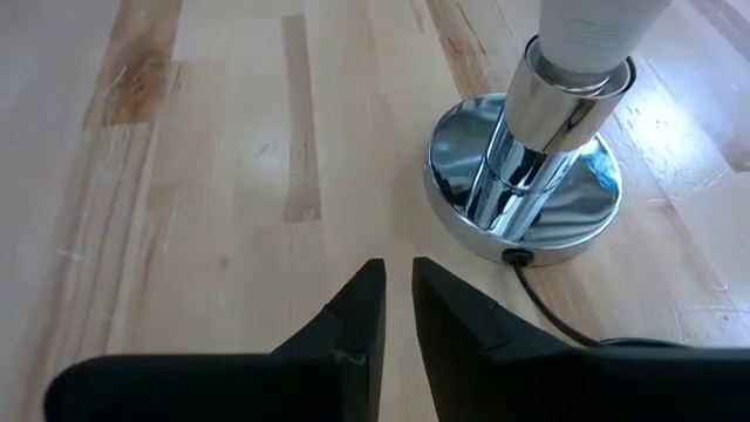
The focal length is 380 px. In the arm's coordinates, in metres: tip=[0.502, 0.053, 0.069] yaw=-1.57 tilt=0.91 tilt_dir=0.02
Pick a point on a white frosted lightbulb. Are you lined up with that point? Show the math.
White frosted lightbulb: pixel (592, 29)
Where the gripper would land if it went straight down: (400, 332)
Error right in the picture: about 0.053 m
Error up in the picture: about 0.059 m
Picture right, in the arm's axes = (cos(yaw), sin(yaw)) = (cos(-1.57), sin(-1.57)) = (0.001, -1.000)
Picture up, in the arm's axes = (-sin(yaw), cos(yaw)) = (1.000, 0.001)
Move = error right * picture right + error up * picture up = 0.053 * (0.001, -1.000) + 0.059 * (1.000, 0.001) = (0.059, -0.053) m
Goal = tip + move = (0.502, 0.053) + (0.059, -0.053) = (0.561, 0.000) m
Distance to move = sqrt(0.059^2 + (-0.053)^2) = 0.079 m
Lined up (within 0.02 m)? 0.079 >= 0.02, so no
